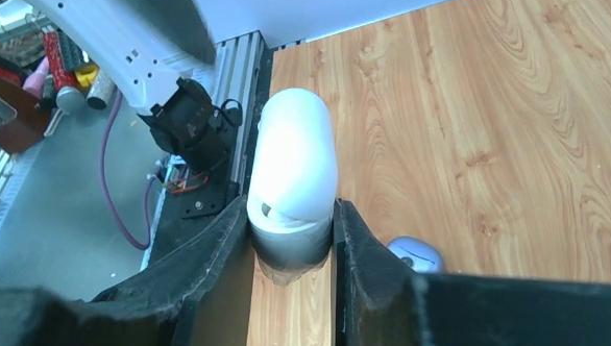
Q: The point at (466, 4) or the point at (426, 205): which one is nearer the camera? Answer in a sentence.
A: Comparing how far the point at (466, 4) and the point at (426, 205) are from the camera, the nearer is the point at (426, 205).
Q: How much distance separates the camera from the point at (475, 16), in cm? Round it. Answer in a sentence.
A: The z-distance from the camera to the point at (475, 16) is 66 centimeters.
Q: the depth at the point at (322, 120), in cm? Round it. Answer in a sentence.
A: As far as I can tell, the point at (322, 120) is 13 centimeters from the camera.
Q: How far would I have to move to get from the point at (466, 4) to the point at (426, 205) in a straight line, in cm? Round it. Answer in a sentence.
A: In the real scene, the point at (466, 4) and the point at (426, 205) are separated by 37 centimeters, point to point.
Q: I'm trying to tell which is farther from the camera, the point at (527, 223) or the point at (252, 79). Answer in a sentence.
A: As for the point at (527, 223) and the point at (252, 79), the farther away is the point at (252, 79).
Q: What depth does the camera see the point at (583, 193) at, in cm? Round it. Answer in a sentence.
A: Looking through the camera, the point at (583, 193) is about 45 centimeters away.
